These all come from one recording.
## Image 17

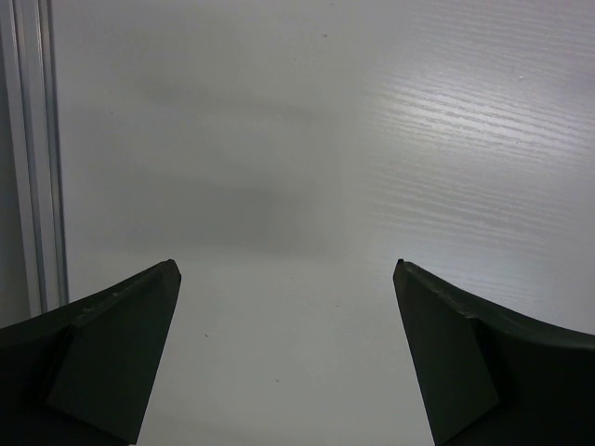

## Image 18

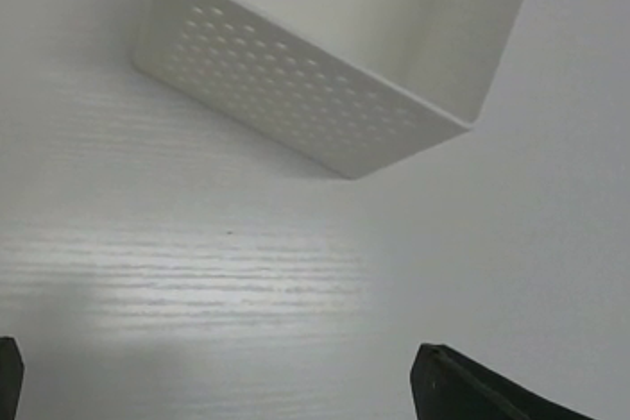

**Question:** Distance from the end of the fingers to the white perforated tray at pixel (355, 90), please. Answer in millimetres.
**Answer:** 131 mm

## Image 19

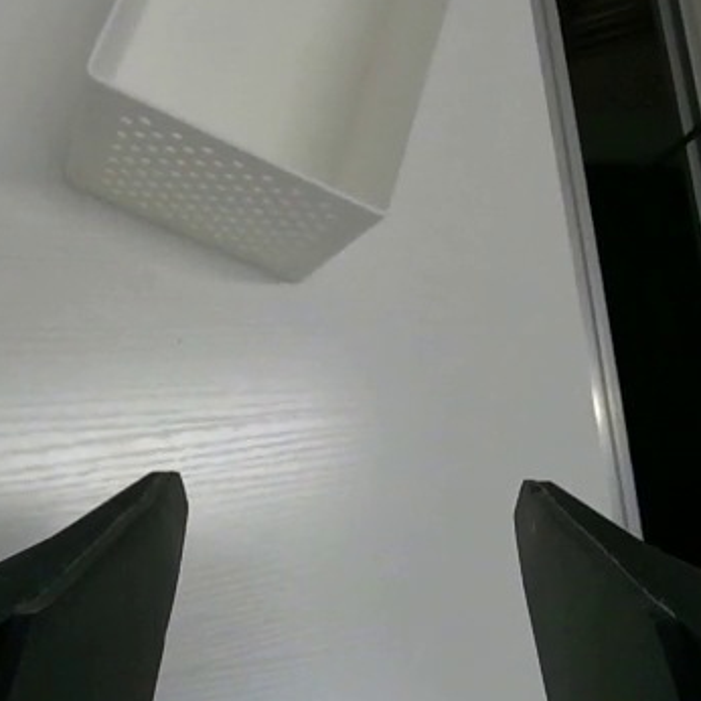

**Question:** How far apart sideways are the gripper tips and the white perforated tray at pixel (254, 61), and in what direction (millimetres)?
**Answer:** left 47 mm

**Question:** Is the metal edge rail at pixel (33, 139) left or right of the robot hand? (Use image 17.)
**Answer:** left

